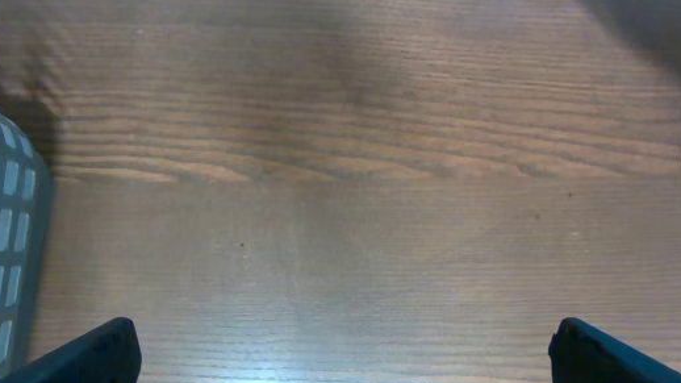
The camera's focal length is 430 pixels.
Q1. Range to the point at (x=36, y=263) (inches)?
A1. 13.1 in

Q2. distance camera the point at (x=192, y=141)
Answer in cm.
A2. 37.1 cm

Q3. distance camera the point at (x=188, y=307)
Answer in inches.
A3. 13.7 in

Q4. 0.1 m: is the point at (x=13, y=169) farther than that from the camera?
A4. yes

